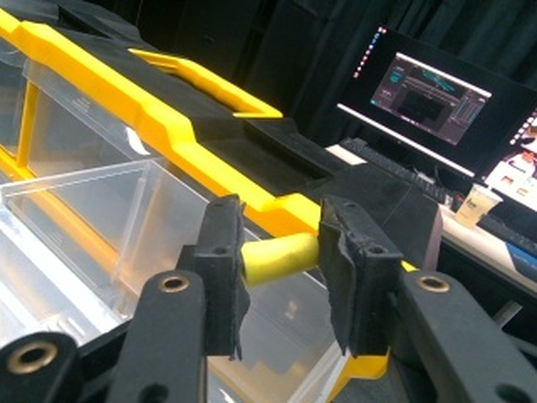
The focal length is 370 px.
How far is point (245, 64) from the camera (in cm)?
144.8
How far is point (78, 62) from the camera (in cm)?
19.9
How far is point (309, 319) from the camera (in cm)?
14.1
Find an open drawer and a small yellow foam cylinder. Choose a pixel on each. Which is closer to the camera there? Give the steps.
Open drawer: at (104, 244), depth ≈ 18.2 cm
Small yellow foam cylinder: at (279, 256), depth ≈ 9.7 cm
Compare the depths: 9.7 < 18.2
Closer: small yellow foam cylinder
